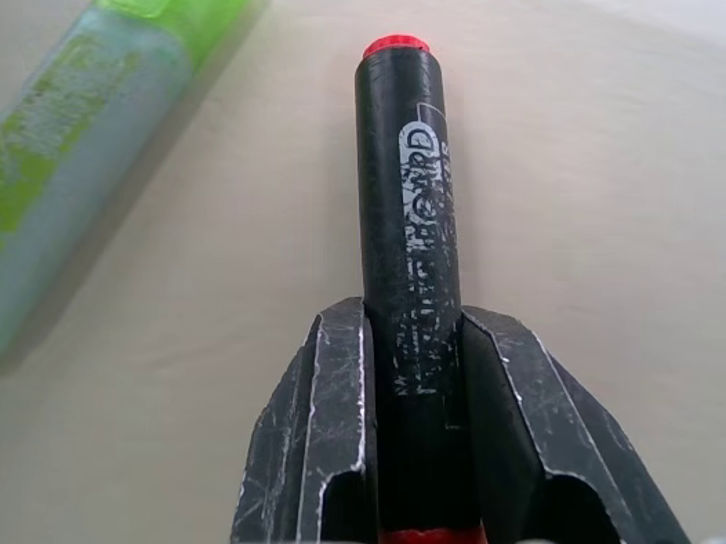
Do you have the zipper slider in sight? no
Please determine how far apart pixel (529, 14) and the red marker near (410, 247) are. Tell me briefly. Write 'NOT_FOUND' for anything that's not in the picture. Straight line: 8.7 cm.
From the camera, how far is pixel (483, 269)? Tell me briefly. Roughly 11.2 cm.
